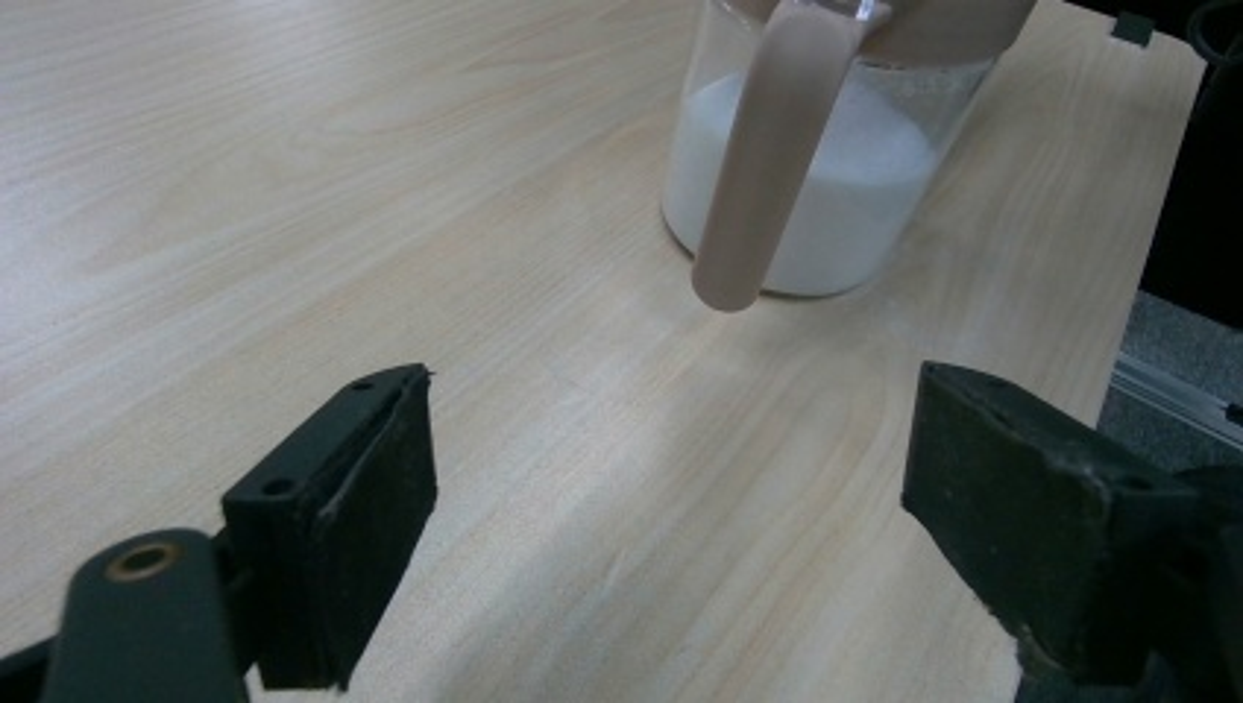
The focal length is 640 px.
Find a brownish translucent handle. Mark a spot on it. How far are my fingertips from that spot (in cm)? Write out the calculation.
Where the fingertips would meet: pixel (676, 394), depth ~ 11.4 cm
Brownish translucent handle: pixel (810, 45), depth ~ 11.9 cm
Ahead = object depth - fingertip depth = 11.9 - 11.4 = 0.5 cm
Right of the fingertips ~ 2.6 cm
Down from the fingertips ~ -6.5 cm
Distance = sqrt(ahead**2 + right**2 + down**2) = sqrt(0.5**2 + 2.6**2 + (-6.5)**2) = 7.0 cm
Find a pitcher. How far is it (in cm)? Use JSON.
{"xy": [831, 83], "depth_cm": 12.1}
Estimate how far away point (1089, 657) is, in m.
0.065
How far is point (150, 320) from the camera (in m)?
0.165
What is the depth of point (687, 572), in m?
0.139
